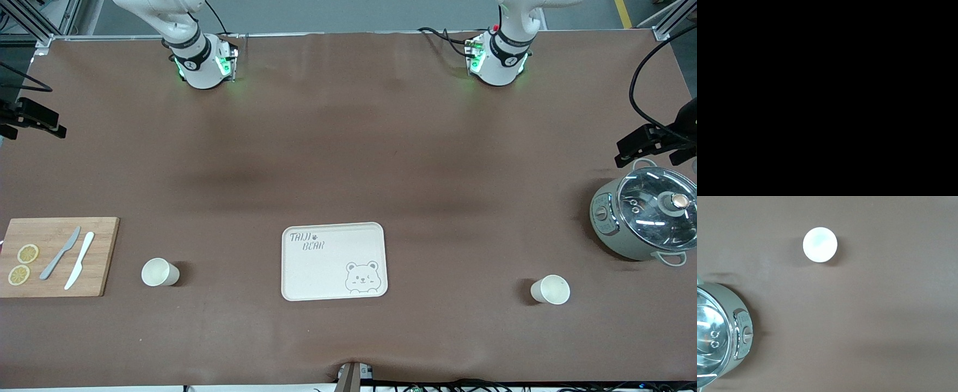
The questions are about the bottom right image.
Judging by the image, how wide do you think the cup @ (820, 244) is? around 7.9 centimetres
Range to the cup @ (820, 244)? around 54.2 centimetres
